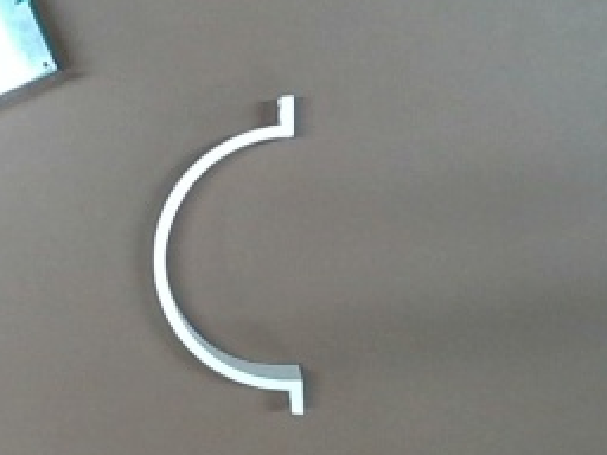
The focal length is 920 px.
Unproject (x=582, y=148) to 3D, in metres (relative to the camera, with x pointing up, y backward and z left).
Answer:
(0.050, -0.621, -0.174)

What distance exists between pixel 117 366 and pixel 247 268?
106 mm

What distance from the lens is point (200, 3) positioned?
1.885ft

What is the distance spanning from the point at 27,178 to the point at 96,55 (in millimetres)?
89

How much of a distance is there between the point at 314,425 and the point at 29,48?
0.303 m

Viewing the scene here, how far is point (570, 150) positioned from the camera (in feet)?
2.034

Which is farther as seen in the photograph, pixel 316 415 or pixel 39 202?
pixel 316 415

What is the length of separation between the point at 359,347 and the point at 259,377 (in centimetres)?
7.3

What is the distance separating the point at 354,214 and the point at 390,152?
4.5cm

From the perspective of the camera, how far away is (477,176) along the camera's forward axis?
0.613 meters

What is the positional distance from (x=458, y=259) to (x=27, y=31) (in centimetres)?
30.7

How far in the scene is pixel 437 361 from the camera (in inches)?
24.48

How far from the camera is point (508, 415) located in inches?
24.94

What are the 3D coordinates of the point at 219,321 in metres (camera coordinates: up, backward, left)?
(-0.061, -0.597, 0.056)

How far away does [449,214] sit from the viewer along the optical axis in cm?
61.2

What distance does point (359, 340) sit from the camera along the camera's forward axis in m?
0.612

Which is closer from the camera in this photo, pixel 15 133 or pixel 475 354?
pixel 15 133

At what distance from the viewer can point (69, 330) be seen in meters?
0.583

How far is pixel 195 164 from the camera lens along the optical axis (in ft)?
1.842

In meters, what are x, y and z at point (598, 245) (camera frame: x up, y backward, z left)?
(-0.012, -0.630, -0.187)
